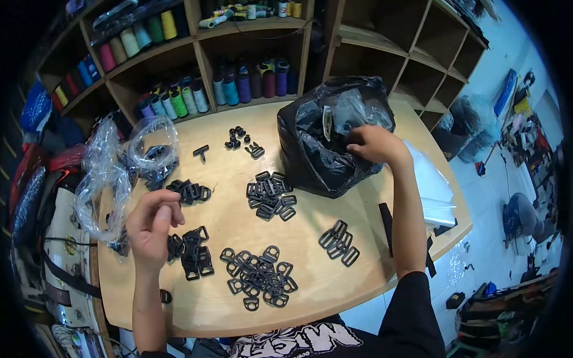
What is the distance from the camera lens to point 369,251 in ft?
1.19

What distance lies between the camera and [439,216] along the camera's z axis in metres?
0.37

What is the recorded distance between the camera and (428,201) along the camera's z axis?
1.230ft

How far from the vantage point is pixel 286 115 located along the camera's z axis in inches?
14.25

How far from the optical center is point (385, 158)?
280mm

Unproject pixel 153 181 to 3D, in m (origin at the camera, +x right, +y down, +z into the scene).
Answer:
(-0.334, 0.003, 0.383)

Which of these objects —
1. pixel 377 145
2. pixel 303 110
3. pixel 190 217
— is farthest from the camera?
pixel 190 217

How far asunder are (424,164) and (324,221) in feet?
1.25

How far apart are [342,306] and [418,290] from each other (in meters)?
0.16

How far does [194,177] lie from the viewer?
42.1 cm

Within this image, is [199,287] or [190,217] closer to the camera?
[199,287]

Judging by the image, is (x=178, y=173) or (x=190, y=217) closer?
(x=190, y=217)

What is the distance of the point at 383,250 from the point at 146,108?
88.9 cm

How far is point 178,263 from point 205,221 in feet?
0.38

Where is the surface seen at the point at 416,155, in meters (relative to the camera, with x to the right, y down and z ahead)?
(0.414, -0.080, 0.486)

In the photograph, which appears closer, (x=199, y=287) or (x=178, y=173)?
(x=199, y=287)

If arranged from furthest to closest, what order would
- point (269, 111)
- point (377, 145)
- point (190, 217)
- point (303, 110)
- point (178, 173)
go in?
1. point (269, 111)
2. point (178, 173)
3. point (190, 217)
4. point (303, 110)
5. point (377, 145)

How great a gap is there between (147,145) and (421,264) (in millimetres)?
737

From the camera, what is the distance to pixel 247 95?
2.125ft

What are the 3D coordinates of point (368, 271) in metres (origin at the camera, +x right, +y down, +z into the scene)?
(0.180, 0.199, 0.340)

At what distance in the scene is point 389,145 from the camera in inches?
10.91

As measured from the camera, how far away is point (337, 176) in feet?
1.16

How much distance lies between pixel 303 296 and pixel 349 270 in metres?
0.11
